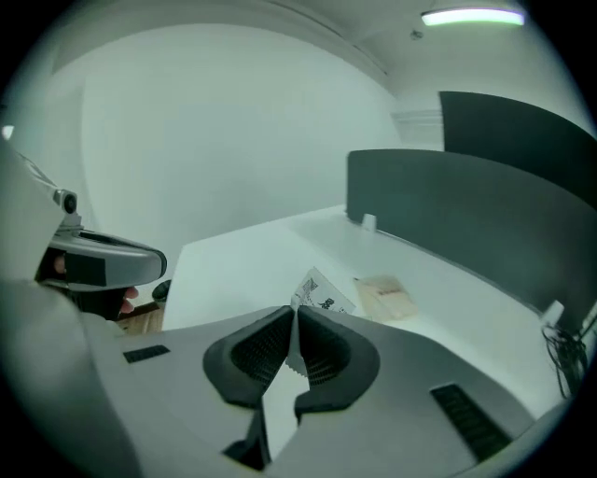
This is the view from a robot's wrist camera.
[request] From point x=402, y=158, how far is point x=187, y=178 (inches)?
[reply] I get 49.1 in.
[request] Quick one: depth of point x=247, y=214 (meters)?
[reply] 1.188 m, roughly.
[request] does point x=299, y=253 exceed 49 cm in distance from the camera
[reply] no
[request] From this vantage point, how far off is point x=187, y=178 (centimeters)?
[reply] Somewhere near 85.8 cm.
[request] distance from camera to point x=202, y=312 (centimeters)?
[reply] Its depth is about 20.5 cm.
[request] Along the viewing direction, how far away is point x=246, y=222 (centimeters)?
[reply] It's roughly 120.7 cm from the lens.
